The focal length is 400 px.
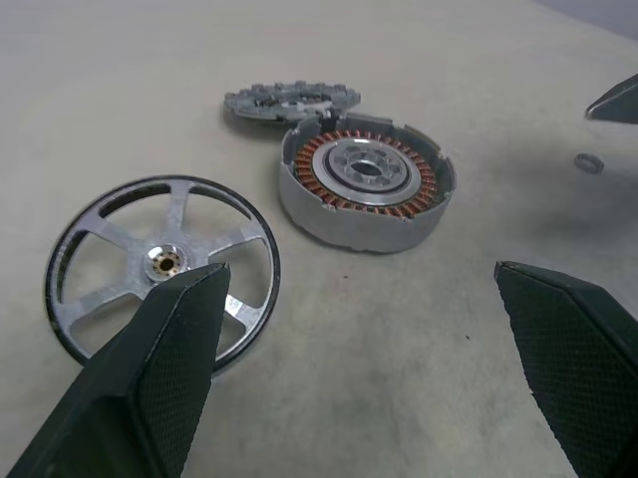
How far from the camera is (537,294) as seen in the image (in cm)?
8.2

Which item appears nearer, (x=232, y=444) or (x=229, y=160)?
(x=232, y=444)

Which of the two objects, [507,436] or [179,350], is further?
[507,436]

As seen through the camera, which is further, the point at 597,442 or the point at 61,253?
the point at 61,253

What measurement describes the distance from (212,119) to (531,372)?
196 millimetres

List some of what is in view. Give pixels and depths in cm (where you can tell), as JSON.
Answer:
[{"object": "small metal ring", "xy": [590, 162]}, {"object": "rotor", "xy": [164, 263], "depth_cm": 11.9}]

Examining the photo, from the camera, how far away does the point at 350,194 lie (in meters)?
0.162

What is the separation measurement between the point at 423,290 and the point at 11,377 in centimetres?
13.8

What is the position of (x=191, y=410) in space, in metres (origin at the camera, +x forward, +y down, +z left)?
(0.075, 0.033, 0.024)

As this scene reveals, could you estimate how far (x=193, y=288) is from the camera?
0.078 metres

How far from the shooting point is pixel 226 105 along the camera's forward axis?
0.693ft

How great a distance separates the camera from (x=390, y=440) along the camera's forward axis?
11.3 centimetres

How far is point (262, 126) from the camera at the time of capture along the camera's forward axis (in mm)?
218

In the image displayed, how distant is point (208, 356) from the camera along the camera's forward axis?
0.290ft

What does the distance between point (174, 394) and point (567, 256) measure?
17.9 centimetres

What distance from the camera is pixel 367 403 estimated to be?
0.120m

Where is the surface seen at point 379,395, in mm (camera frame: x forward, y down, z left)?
(122, 49, -19)

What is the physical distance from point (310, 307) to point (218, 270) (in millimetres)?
53
